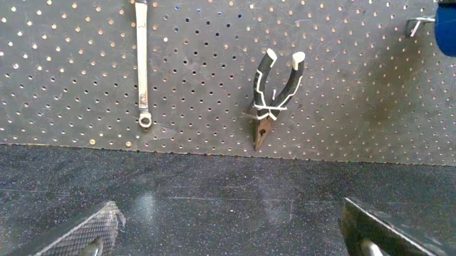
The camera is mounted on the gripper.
Forward gap along the gripper's axis between gripper tips and the wrench at <143, 65>?
1: 22.5 cm 2: 32.0 cm
Answer: 1
In the wrist cam view, is the metal hook at <425, 19> up or down from where the gripper points, and by how much?
1: 6.8 cm down 2: 6.8 cm up
Answer: 2
how much to move the arm left or right and up or down so it lines up with the wrench at <143, 65>
1: 11.8 cm left, 1.5 cm up 2: 11.8 cm right, 1.5 cm up
Answer: 1
The pliers at <262, 129> within 14 cm of the fingers' ends?
1: No 2: Yes
Answer: 1
sideways move needed to align with the metal hook at <425, 19>?
1: 24.7 cm left 2: 24.7 cm right
Answer: 2
How far does the hand need to go straight ahead to be even with the metal hook at <425, 19>?
1: 53.9 cm 2: 104.4 cm 3: 27.8 cm
Answer: 3
